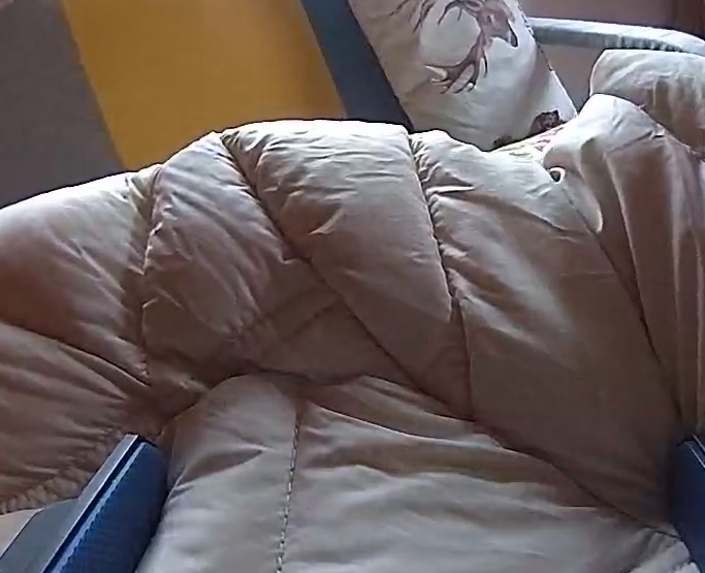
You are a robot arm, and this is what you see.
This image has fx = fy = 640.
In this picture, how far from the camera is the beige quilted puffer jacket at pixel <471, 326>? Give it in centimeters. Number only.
11.3
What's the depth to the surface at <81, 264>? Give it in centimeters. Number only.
13.1
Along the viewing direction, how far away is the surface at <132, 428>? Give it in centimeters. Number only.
12.2
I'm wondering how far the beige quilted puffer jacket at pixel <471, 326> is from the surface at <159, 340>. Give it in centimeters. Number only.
6.2
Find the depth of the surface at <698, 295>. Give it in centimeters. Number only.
10.5
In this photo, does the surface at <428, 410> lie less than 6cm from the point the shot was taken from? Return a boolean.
False
